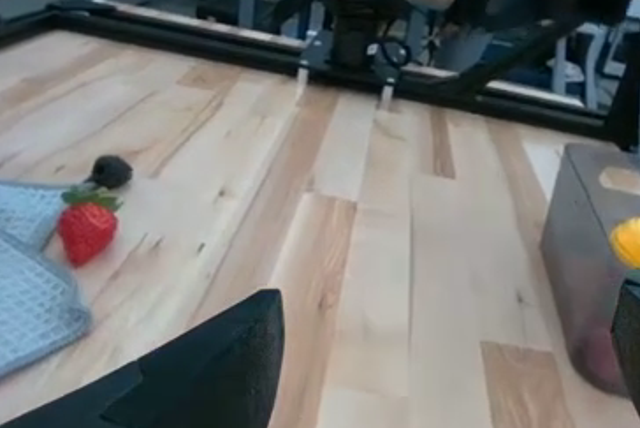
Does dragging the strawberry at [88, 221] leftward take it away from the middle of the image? yes
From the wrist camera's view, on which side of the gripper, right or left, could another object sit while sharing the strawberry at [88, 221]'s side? left
